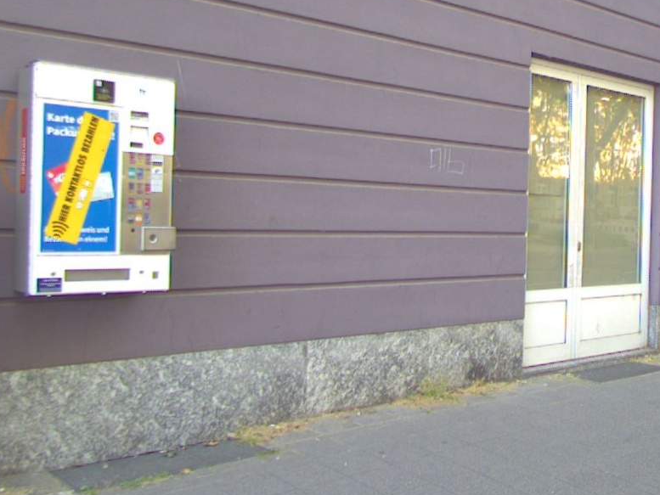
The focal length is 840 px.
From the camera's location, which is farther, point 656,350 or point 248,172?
point 656,350

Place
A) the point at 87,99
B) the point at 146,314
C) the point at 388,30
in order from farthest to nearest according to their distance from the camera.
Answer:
the point at 388,30
the point at 146,314
the point at 87,99

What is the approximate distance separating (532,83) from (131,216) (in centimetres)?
341

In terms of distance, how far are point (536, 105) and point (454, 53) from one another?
1160 millimetres

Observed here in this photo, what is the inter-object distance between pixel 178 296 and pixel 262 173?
846mm

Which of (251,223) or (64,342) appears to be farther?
(251,223)

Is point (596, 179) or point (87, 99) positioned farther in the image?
point (596, 179)

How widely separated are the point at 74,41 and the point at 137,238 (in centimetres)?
98

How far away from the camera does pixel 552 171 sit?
22.4 ft

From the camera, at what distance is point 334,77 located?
207 inches

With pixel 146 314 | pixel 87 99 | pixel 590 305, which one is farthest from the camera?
pixel 590 305

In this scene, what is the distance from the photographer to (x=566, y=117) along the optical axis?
22.7ft

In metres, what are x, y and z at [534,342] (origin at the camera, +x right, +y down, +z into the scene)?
(1.65, 0.74, 6.62)

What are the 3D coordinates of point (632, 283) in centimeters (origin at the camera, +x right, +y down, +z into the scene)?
(278, 32, 749)

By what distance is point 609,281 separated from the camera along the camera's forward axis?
7.30 meters

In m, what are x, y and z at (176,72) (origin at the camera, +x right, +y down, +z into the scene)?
(-0.81, -0.90, 4.61)

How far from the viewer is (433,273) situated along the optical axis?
581 centimetres

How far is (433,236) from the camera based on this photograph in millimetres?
5812

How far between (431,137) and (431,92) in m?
0.30

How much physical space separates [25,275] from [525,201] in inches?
146

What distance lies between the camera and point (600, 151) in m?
7.22

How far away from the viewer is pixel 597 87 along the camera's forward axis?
23.5 feet

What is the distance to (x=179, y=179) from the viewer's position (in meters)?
4.65
